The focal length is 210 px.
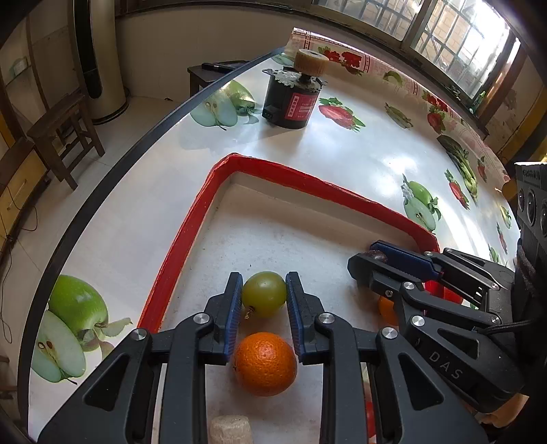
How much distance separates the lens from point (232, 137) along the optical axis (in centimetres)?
19.6

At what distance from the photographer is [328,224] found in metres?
0.165

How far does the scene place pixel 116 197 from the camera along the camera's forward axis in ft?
0.397

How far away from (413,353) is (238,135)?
21.7 cm

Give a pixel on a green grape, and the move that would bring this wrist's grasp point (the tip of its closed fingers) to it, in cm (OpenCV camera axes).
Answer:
(264, 294), offset (0.1, 0.2, -2.3)

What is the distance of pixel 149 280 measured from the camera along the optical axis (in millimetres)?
120

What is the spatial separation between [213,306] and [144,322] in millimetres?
38

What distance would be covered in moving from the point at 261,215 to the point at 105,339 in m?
0.145

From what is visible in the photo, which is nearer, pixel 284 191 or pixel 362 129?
pixel 284 191

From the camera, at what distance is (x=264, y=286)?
0.109 metres

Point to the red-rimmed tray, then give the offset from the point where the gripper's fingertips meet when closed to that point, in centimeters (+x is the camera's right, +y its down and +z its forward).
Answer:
[185,239], offset (-4.4, -2.6, -1.5)

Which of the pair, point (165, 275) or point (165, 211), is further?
point (165, 211)

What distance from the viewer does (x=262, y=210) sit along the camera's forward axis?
16.0cm

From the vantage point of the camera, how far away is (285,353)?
0.088 meters

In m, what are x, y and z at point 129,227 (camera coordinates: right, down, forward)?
(-0.091, 0.002, 0.123)

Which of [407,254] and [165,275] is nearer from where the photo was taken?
[165,275]

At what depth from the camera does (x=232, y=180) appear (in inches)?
6.26

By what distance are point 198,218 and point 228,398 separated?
0.116 meters

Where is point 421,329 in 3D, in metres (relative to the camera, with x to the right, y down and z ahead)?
(0.069, 0.046, 0.064)

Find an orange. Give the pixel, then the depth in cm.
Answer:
(265, 364), 8.1 cm
